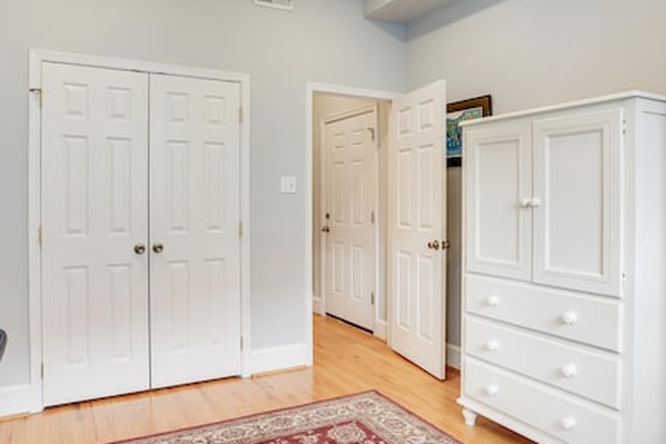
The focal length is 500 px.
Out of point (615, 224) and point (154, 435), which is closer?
point (615, 224)

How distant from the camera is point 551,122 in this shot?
2.32 m

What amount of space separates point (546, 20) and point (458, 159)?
3.51ft

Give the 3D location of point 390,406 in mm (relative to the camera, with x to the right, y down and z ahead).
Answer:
(349, 1109, 3072)

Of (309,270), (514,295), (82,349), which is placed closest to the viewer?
(514,295)

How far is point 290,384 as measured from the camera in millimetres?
3468

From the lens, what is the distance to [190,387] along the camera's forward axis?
3.39 m

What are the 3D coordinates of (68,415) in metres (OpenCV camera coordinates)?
(-1.55, 1.13, 2.95)

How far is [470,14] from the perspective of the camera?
3534 mm

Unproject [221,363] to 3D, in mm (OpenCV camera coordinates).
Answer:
(-781, 981, 3523)

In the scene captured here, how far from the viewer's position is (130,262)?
3.20 m

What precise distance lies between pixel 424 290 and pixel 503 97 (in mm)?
1451

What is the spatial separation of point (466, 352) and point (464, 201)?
850mm

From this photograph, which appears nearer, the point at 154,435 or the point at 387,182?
the point at 154,435

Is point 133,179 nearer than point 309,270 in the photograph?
Yes

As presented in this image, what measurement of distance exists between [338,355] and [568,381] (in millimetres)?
2102

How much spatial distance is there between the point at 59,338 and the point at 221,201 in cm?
130

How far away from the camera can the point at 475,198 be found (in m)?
2.76

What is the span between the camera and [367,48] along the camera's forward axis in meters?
4.03

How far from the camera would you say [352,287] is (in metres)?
5.04

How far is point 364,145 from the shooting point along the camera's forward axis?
477 centimetres

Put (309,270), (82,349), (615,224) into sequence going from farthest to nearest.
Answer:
(309,270)
(82,349)
(615,224)

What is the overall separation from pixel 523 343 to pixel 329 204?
3175 mm
